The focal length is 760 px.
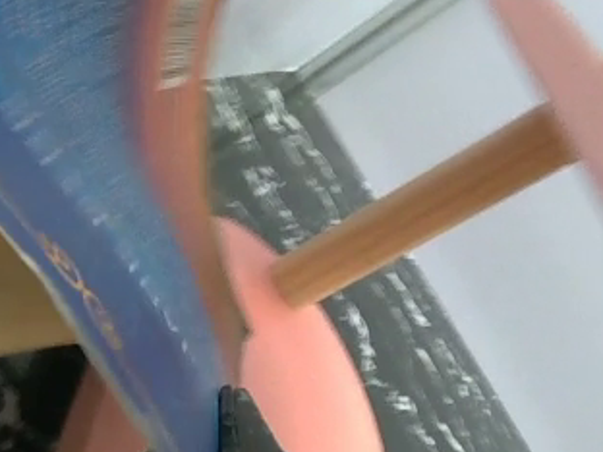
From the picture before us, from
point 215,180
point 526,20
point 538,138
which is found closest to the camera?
point 526,20

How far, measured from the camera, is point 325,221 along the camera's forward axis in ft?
1.969

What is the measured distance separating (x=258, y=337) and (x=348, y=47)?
49.7 centimetres

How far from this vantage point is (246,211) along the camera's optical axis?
0.475 metres

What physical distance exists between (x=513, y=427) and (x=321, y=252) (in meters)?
0.494

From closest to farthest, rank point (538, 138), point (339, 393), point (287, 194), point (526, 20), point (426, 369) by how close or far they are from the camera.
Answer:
1. point (526, 20)
2. point (538, 138)
3. point (339, 393)
4. point (287, 194)
5. point (426, 369)

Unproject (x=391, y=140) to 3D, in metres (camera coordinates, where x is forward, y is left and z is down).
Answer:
(0.792, -0.090, -0.086)

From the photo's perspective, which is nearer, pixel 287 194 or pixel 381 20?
pixel 287 194

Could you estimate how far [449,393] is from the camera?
2.125ft

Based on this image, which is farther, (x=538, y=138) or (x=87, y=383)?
(x=538, y=138)

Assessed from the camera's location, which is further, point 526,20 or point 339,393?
point 339,393

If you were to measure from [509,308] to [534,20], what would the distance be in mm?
605

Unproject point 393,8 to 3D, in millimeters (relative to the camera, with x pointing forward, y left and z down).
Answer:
(755, -86, -206)

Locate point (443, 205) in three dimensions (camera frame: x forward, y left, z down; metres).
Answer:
(0.347, -0.063, -0.008)

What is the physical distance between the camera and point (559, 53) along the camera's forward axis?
0.203m

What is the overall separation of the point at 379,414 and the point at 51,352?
11.25 inches

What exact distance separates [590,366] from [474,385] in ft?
0.470

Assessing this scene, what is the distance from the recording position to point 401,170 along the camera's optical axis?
2.610 ft

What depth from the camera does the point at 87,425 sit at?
0.217 m

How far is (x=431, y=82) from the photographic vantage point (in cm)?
77.0

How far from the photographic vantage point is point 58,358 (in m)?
0.258

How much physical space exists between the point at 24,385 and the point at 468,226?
60.8 cm

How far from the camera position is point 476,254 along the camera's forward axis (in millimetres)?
792
